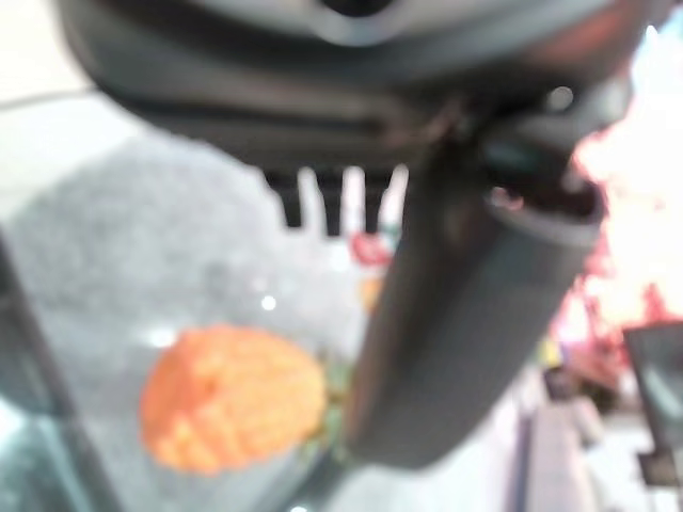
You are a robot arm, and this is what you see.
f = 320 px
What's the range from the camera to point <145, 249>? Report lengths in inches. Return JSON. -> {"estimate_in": 8.6}
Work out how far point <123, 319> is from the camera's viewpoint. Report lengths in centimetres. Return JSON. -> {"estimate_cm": 19.9}
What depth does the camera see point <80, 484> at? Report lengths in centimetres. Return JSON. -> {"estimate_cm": 16.7}
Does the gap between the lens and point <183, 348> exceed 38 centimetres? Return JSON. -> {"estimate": false}
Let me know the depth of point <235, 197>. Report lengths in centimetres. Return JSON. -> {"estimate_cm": 29.1}
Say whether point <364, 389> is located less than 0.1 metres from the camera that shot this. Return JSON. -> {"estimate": true}
